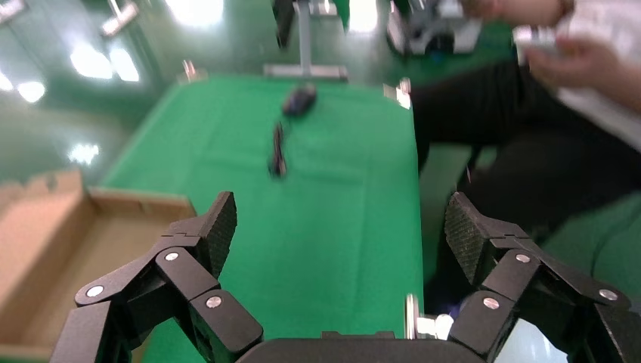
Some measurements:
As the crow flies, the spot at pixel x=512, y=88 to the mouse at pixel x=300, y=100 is 449 millimetres.
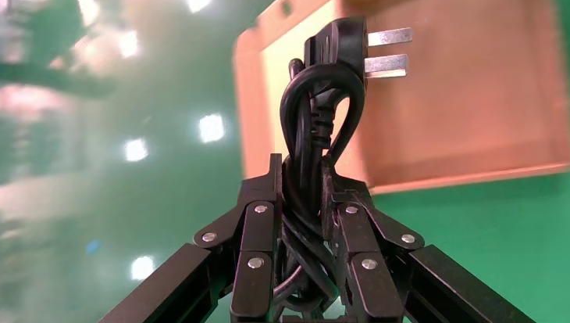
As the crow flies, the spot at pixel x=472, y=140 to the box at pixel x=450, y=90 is 58 millimetres.
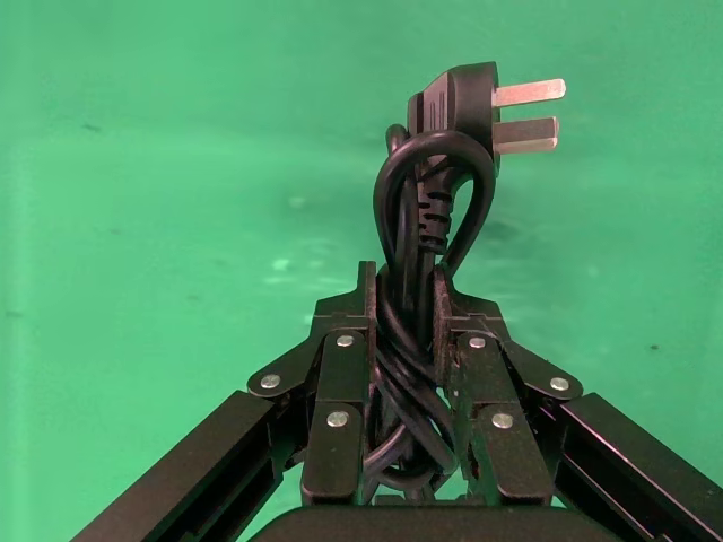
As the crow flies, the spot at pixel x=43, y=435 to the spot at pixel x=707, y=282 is 337 millimetres.
